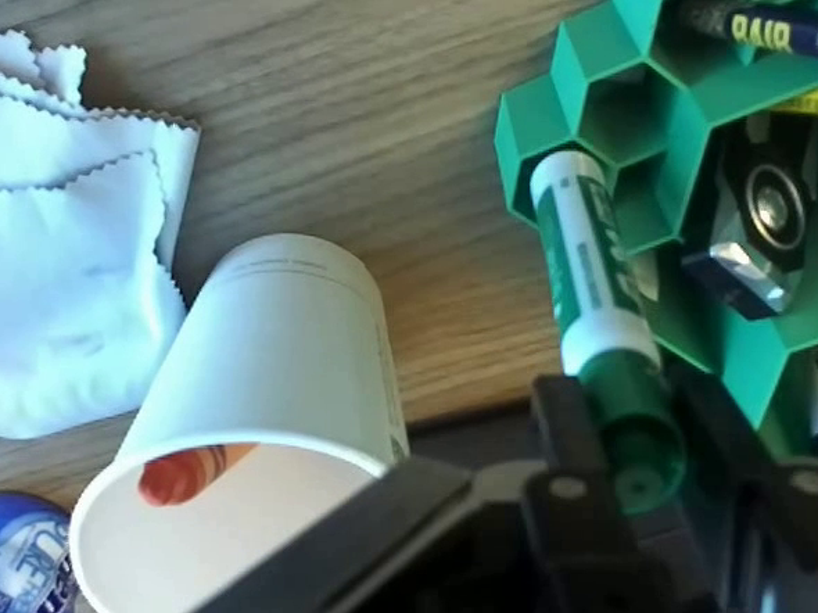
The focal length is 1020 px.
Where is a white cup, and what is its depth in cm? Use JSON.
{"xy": [277, 380], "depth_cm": 23.7}
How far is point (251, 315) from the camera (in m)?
0.268
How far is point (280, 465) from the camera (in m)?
0.279
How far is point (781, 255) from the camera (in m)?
0.231
